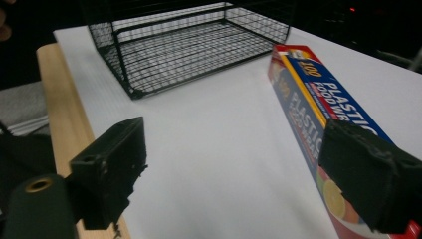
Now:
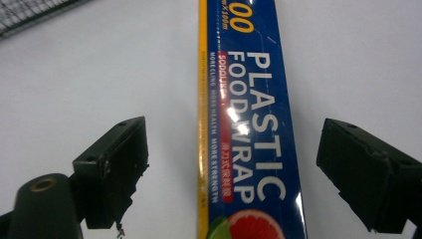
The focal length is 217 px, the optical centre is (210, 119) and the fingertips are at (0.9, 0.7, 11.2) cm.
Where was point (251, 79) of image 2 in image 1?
[331, 92]
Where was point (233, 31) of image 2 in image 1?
[311, 75]
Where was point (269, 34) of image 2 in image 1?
[329, 76]
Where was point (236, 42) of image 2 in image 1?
[315, 79]
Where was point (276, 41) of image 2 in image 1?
[335, 79]
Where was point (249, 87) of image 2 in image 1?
[332, 94]
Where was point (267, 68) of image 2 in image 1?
[336, 88]
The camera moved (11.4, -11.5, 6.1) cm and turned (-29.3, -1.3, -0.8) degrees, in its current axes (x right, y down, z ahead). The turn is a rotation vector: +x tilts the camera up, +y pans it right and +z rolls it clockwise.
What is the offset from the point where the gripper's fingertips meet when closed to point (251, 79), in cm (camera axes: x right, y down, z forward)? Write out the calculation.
Match in image 1: (331, 92)
Lens distortion: small
Without the rotation = (331, 92) rotated by (29.3, 1.3, 0.8) degrees = (368, -40)
Disparity in y = -40 - 79 = -119 px
Pixels from centre = -40 - 119 = -159 px
Depth = (focal length * move down - pixels from centre * move ahead) / disparity = (217 * (-11.5) - (-159) * 6.1) / (-119) = (-2495.5 - (-969.9)) / (-119) = -1525.6 / (-119) = 12.8 cm
Right of the camera = (x - centre x) * depth / focal length = (251 - 210) * 12.8 / 217 = 2.4 cm
Down from the camera = (y - centre y) * depth / focal length = (79 - 119) * 12.8 / 217 = -2.4 cm
Offset = (right, down, depth) - fingertips = (2.4, -2.4, 12.8) - (0.9, 0.7, 11.2) = (1.5, -3.1, 1.6) cm
Between the fingers? no
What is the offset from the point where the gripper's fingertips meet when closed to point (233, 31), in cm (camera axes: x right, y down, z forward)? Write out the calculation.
Match in image 1: (311, 75)
Lens distortion: small
Without the rotation = (311, 75) rotated by (29.3, 1.3, 0.8) degrees = (350, -68)
Disparity in x = 350 - 233 = 117 px
Pixels from centre = 350 - 210 = 140 px
Depth = (focal length * move right - pixels from centre * move ahead) / disparity = (217 * 11.4 - 140 * 6.1) / 117 = (2473.8 - 854) / 117 = 1619.8 / 117 = 13.8 cm
Right of the camera = (x - centre x) * depth / focal length = (233 - 210) * 13.8 / 217 = 1.5 cm
Down from the camera = (y - centre y) * depth / focal length = (31 - 119) * 13.8 / 217 = -5.6 cm
Offset = (right, down, depth) - fingertips = (1.5, -5.6, 13.8) - (0.9, 0.7, 11.2) = (0.6, -6.3, 2.6) cm
Between the fingers? no
